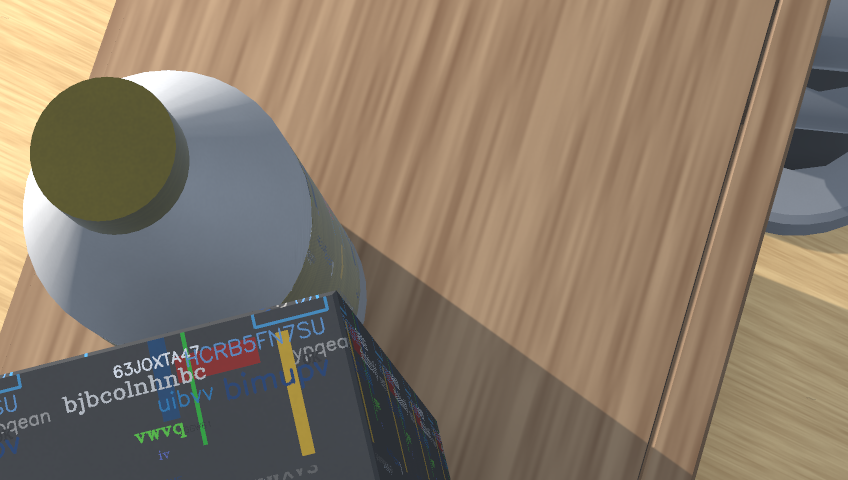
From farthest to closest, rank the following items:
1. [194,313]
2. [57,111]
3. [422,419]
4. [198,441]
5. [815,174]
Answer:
[815,174], [422,419], [194,313], [57,111], [198,441]

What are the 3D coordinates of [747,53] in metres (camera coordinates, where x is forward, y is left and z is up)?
(0.574, -0.092, 0.053)

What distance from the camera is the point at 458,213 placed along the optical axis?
1.880 ft

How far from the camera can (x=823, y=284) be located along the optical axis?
1044 mm

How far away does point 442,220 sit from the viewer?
1.880 ft

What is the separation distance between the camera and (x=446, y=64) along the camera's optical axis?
58.2 centimetres

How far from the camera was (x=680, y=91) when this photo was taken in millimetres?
574

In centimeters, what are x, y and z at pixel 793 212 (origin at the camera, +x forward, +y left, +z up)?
(101.8, -18.6, 1.4)

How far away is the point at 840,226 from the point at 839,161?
0.04 meters

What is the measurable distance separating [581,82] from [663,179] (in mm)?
37

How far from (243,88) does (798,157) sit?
0.47 meters

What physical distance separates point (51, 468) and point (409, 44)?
9.84 inches

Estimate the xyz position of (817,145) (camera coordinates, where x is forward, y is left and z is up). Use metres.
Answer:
(0.978, -0.190, 0.046)

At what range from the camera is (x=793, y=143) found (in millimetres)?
975

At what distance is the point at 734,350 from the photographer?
3.418ft

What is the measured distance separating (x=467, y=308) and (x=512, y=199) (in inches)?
1.33

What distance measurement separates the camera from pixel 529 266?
22.36 inches

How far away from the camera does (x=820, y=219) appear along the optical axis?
1019mm

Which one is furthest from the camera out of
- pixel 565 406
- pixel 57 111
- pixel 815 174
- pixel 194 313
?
pixel 815 174

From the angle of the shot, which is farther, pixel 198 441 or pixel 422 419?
pixel 422 419

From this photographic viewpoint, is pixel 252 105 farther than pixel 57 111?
Yes

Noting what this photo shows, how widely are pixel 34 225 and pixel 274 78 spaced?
15.0 centimetres

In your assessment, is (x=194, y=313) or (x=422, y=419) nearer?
(x=194, y=313)
